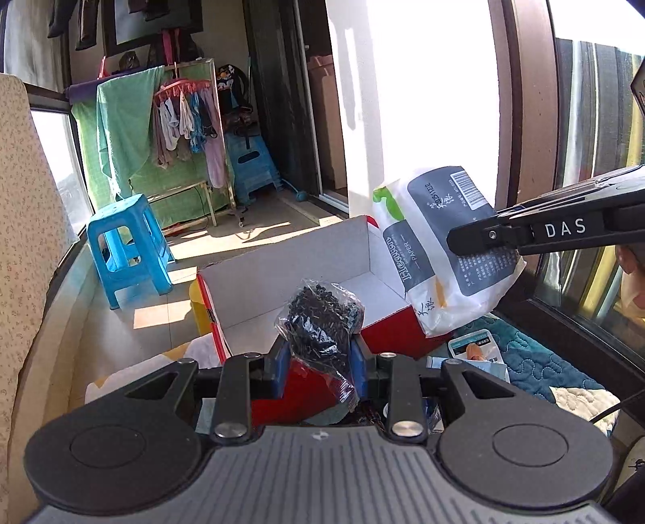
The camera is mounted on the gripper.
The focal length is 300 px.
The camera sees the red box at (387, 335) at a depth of 11.4 inches.
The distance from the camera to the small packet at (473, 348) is 13.1 inches.
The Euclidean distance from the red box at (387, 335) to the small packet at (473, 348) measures 5.4 inches.
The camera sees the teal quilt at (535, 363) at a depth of 12.0 inches.
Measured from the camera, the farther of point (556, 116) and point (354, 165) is point (354, 165).
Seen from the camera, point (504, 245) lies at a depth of 5.9 inches.
